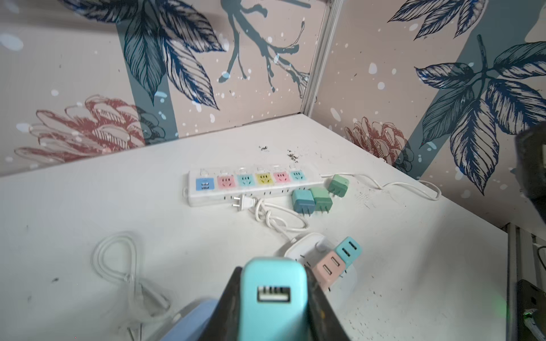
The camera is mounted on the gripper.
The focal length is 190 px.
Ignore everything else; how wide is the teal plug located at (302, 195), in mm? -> around 47 millimeters
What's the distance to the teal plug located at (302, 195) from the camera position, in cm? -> around 41.4 centimeters
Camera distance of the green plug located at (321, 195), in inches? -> around 16.7 inches
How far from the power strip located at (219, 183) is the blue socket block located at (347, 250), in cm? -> around 25.9 centimeters
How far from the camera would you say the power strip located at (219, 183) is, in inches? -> around 15.4 inches
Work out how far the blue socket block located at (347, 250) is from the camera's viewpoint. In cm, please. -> around 27.0 centimeters
